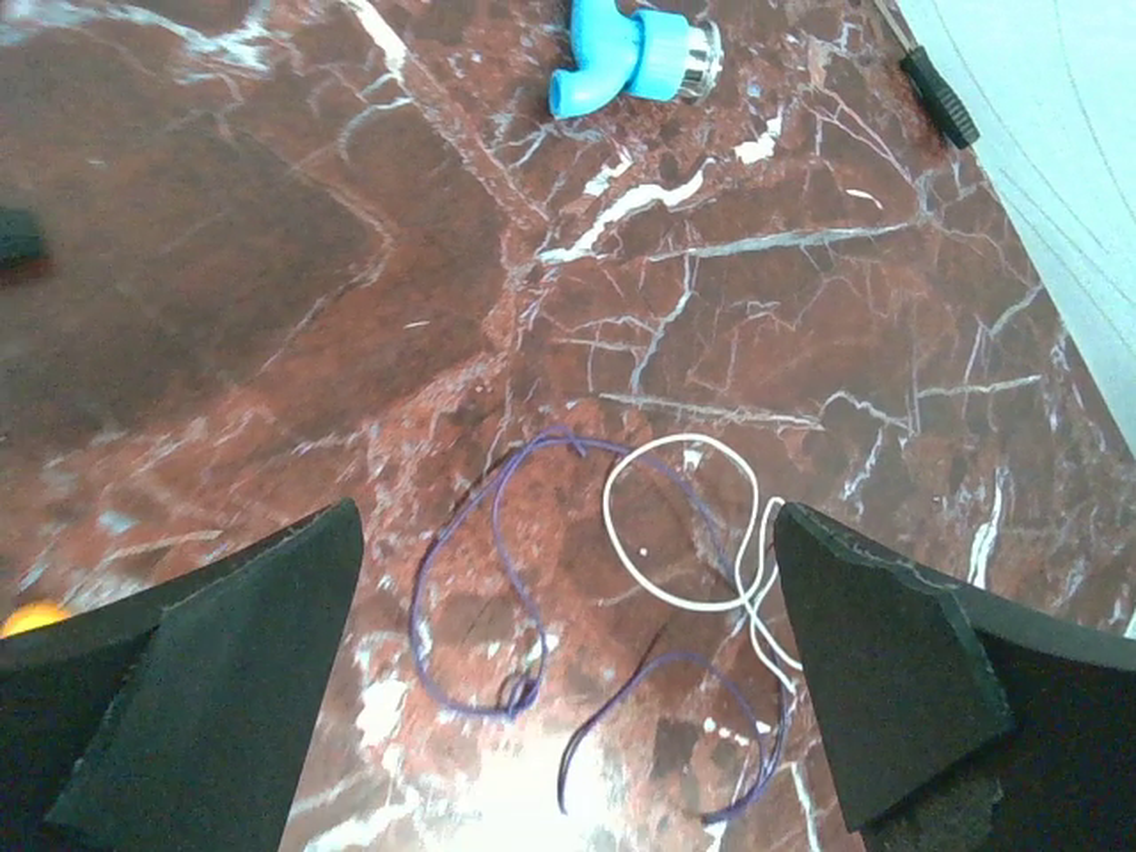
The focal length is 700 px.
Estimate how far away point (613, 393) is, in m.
0.312
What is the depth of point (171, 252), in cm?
23.5
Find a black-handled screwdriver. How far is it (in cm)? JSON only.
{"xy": [948, 114], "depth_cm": 45.4}
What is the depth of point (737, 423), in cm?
34.3
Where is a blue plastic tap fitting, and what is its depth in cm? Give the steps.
Pixel: (652, 54)
Edge pixels: (575, 59), (721, 59)
Size in the image = 721 - 575 = 146 px
True size ≈ 6.8 cm
Distance = focal length × true size / size in the image = 700 × 6.8 / 146 = 32.6 cm
